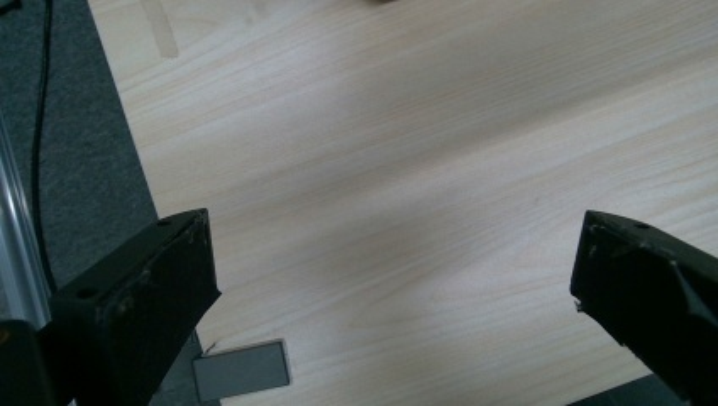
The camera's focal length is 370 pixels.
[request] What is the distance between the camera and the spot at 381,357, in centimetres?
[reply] 17.5 centimetres, roughly.
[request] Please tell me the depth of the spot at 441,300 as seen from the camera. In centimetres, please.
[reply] Somewhere near 17.6 centimetres.
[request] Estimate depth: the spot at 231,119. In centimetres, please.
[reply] Around 18.5 centimetres.
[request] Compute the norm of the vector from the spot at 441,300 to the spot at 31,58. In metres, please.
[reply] 1.098 metres
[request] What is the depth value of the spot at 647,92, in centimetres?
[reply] Maybe 17.9 centimetres.
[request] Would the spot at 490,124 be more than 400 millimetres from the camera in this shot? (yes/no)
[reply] No.
